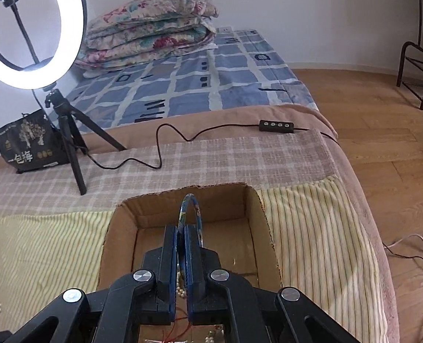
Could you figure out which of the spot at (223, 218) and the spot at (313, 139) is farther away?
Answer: spot at (313, 139)
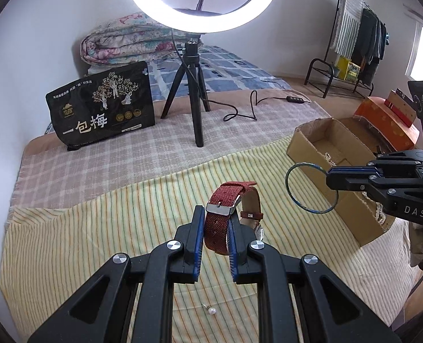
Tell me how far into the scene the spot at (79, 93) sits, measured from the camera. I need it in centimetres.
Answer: 25.0
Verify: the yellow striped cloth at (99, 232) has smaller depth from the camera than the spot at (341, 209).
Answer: yes
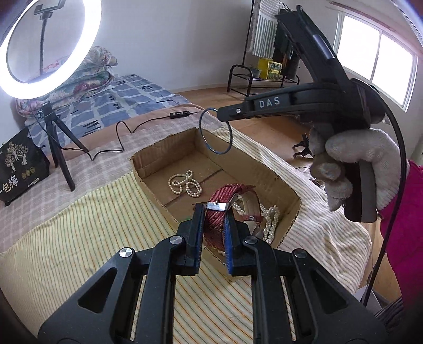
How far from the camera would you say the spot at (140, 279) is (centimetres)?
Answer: 6.1
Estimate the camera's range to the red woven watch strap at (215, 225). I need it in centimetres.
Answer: 10.3
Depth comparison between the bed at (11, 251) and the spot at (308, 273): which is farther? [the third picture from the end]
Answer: bed at (11, 251)
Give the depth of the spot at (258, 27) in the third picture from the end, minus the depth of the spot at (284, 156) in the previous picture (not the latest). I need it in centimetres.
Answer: 90.7
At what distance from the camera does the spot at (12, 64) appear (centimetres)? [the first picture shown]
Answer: 25.2
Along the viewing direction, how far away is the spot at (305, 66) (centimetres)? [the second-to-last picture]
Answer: 166.7
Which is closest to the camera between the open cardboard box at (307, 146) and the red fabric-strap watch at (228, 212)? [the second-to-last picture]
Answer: red fabric-strap watch
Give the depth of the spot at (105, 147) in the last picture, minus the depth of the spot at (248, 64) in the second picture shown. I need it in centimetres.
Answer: -49.4
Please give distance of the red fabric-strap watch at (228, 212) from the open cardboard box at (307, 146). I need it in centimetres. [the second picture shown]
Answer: 23.4
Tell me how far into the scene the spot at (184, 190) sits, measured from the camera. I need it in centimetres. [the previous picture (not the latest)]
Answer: 26.6
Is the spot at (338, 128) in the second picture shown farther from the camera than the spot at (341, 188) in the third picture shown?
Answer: yes
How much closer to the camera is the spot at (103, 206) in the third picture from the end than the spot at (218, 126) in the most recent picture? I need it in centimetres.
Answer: 14.0
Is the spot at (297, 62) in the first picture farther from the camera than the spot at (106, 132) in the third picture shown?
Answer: yes
